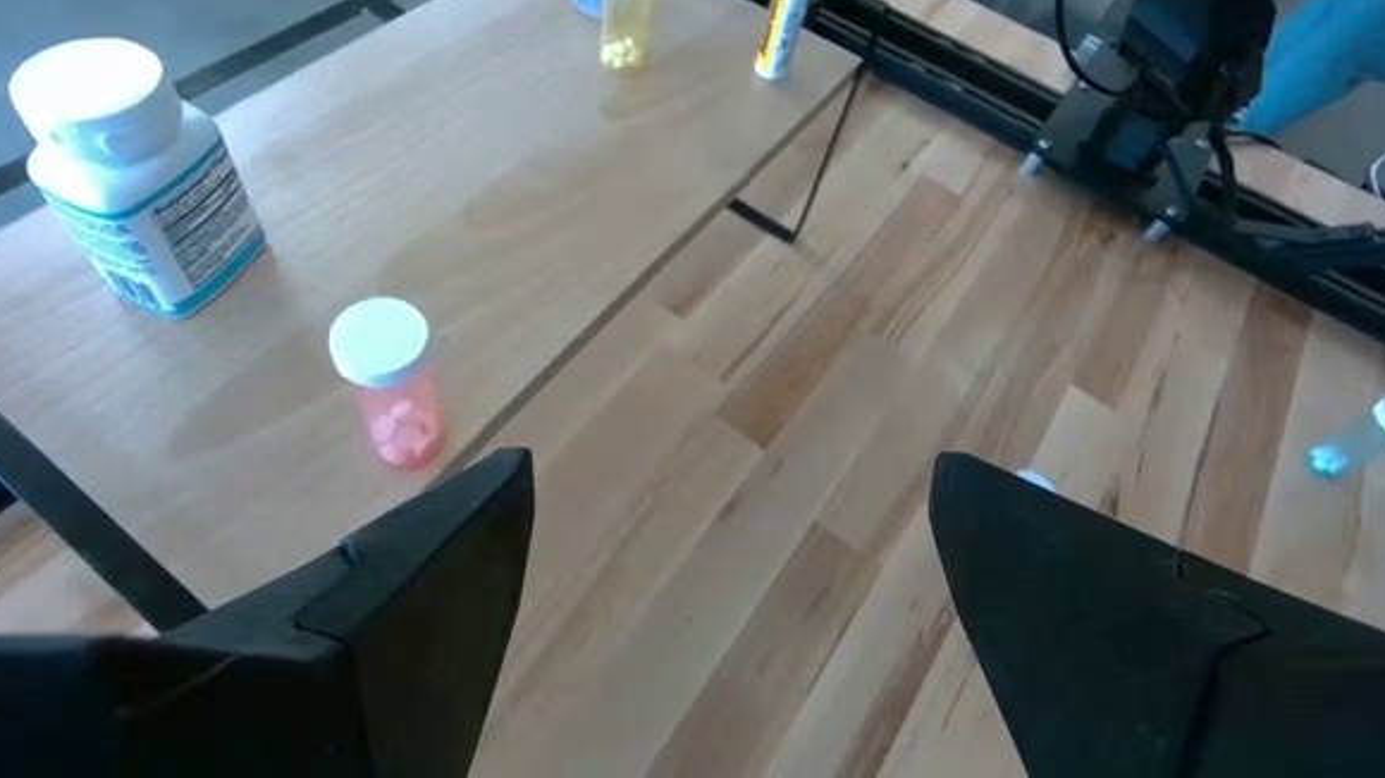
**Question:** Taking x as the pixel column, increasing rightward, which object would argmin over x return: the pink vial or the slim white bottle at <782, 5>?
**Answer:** The pink vial

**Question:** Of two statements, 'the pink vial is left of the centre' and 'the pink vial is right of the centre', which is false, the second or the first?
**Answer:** The second

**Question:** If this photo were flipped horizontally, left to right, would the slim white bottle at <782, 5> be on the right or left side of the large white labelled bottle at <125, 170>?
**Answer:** Left

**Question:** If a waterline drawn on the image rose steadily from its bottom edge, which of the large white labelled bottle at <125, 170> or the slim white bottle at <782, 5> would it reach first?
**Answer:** The large white labelled bottle

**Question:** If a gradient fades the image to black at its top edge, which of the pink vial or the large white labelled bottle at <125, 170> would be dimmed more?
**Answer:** The large white labelled bottle

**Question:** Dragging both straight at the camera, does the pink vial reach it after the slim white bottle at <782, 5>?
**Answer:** No

